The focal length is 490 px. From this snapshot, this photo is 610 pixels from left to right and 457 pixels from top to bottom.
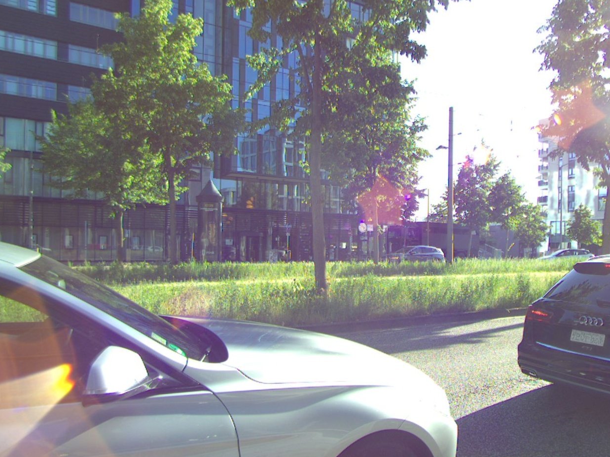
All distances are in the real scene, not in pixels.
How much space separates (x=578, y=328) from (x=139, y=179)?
3045 centimetres

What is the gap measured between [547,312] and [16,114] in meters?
43.1

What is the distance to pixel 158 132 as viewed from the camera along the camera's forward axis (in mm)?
18335

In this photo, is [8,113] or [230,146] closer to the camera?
[230,146]

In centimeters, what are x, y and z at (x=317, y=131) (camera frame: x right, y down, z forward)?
(23, -172, 905)

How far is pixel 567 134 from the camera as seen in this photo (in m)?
14.5

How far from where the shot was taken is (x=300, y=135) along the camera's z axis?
886 cm

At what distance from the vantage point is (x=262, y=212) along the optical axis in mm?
48534

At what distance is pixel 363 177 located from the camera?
23465mm

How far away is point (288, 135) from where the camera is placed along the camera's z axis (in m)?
8.71

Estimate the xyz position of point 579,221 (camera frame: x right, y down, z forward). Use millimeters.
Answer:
(29388, -743, 51664)

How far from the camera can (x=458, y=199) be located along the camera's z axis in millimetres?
43590

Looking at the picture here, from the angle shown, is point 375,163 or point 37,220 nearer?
point 375,163

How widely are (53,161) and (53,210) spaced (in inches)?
570

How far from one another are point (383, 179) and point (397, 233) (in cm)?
2026

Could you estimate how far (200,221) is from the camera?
96.4 feet

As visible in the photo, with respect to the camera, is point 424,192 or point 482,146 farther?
point 482,146

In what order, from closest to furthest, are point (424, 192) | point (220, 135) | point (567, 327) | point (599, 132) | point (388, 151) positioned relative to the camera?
point (567, 327), point (599, 132), point (220, 135), point (388, 151), point (424, 192)

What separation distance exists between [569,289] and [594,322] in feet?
1.69

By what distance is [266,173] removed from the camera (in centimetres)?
4681

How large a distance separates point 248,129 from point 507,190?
75.2 ft

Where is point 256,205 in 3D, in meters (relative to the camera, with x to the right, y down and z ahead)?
(-4.78, -2.23, 48.29)

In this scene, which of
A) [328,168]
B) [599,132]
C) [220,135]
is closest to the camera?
[599,132]
